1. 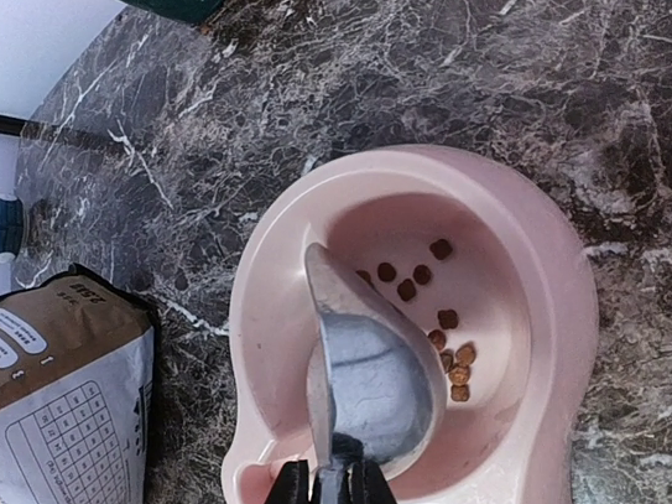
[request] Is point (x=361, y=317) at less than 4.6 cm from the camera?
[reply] no
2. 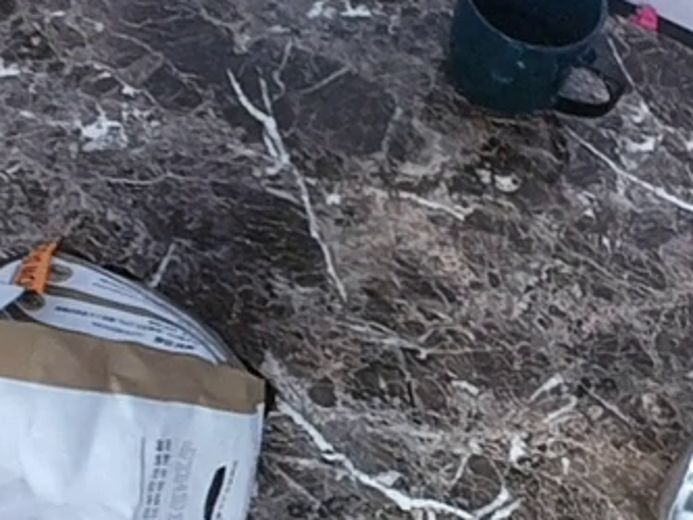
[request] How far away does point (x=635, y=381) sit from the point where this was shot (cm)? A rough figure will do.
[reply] 40 cm
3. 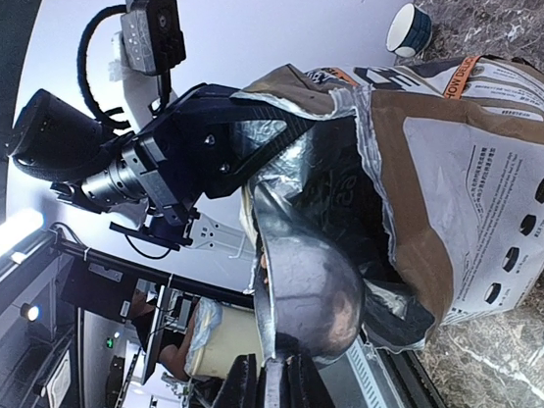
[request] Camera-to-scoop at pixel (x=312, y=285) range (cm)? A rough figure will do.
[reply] 10 cm
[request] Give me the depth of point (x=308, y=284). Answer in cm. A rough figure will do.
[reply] 10 cm
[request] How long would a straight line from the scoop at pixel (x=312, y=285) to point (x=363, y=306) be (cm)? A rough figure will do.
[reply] 2 cm
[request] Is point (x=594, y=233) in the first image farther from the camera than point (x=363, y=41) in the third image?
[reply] no
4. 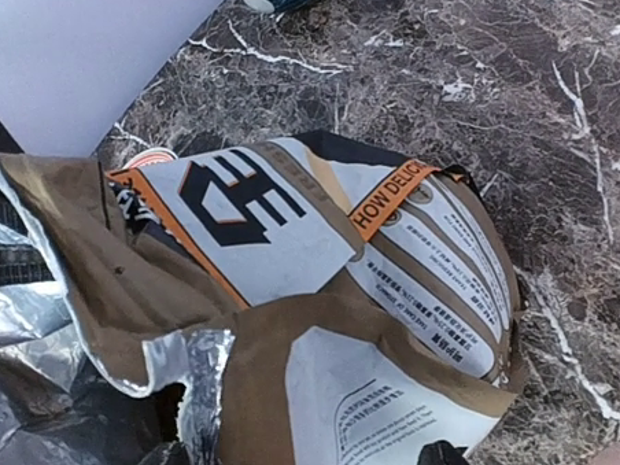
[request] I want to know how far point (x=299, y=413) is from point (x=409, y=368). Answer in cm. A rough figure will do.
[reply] 5 cm
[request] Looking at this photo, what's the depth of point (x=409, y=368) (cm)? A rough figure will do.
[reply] 15 cm
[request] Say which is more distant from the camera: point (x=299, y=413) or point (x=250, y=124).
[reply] point (x=250, y=124)
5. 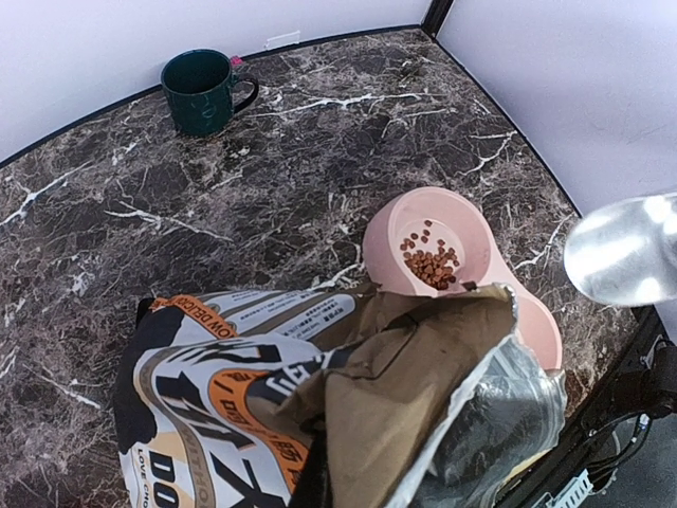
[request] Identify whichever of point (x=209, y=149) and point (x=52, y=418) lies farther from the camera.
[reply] point (x=209, y=149)
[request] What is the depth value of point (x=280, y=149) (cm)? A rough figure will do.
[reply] 46 cm
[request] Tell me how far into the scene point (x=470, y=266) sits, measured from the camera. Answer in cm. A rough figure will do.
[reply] 42 cm
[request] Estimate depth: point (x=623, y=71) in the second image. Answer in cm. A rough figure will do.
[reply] 47 cm
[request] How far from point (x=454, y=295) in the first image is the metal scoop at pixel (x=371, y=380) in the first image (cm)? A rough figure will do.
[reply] 8 cm
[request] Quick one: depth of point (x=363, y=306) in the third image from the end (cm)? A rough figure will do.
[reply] 11 cm
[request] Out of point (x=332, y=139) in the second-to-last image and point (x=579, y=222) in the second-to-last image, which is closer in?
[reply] point (x=332, y=139) in the second-to-last image
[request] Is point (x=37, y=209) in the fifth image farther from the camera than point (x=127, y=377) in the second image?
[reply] yes
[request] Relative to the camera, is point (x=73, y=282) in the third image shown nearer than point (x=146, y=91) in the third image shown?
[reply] no
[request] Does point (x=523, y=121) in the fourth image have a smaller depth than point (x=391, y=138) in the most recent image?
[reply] yes
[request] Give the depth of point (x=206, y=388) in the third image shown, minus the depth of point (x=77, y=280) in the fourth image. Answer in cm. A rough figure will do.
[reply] 336 cm
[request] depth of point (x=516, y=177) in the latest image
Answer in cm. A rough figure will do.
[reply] 52 cm
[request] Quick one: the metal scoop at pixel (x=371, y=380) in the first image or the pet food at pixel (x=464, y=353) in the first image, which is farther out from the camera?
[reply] the pet food
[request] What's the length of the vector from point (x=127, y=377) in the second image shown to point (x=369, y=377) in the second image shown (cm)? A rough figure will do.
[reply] 25 cm
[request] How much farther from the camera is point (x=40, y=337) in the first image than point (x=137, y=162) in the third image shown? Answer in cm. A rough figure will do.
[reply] 4 cm
